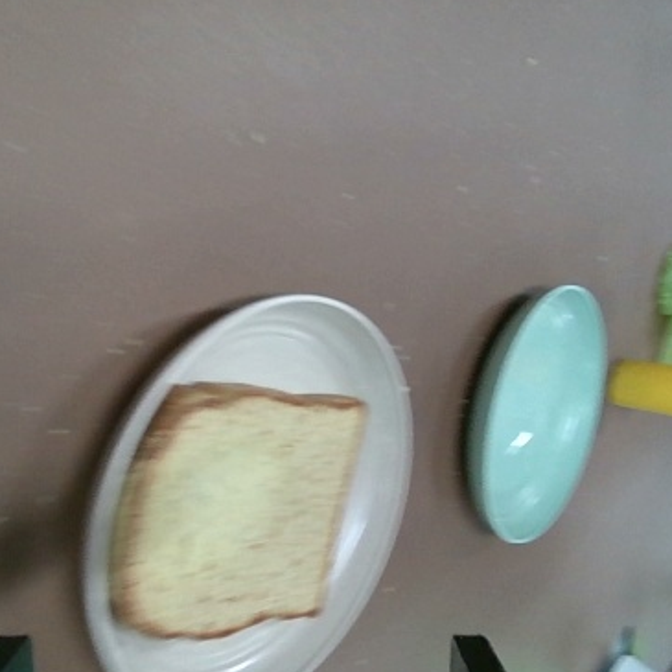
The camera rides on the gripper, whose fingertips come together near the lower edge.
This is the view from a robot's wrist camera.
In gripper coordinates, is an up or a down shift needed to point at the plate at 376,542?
Down
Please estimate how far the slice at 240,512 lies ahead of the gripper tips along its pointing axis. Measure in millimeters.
Approx. 144 millimetres
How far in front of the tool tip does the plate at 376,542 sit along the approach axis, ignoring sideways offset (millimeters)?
Approx. 231 millimetres
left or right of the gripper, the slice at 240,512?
Left
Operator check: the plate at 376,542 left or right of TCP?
Right
